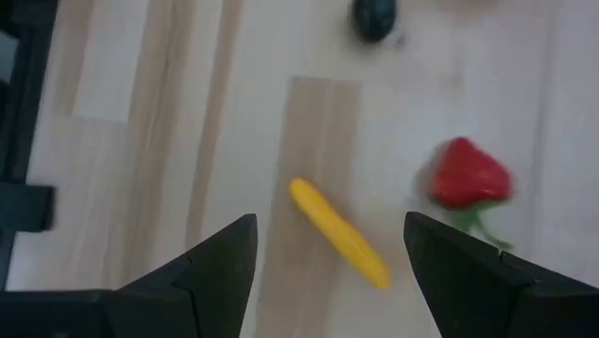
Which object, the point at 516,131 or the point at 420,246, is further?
the point at 516,131

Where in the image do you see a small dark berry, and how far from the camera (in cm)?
(375, 17), 14.8 cm

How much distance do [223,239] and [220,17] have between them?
0.140 m

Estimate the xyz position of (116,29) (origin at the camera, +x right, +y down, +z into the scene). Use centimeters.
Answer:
(-10.5, -8.0, 17.8)

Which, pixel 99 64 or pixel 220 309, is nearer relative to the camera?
pixel 220 309

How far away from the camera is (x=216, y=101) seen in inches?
6.71

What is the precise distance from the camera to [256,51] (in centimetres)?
17.1

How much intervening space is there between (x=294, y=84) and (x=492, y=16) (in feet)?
0.364

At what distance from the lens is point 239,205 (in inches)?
6.52

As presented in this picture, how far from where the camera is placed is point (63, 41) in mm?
180

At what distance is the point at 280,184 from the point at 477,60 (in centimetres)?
12.3

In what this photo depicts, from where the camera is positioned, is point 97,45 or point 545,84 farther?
point 97,45

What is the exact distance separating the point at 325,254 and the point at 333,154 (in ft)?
0.172

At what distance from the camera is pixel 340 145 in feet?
0.537

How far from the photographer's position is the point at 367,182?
0.161m

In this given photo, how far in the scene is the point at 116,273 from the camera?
0.551ft

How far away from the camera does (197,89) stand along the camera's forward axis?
0.172 m

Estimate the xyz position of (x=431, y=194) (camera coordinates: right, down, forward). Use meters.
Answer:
(0.063, 0.012, 0.146)
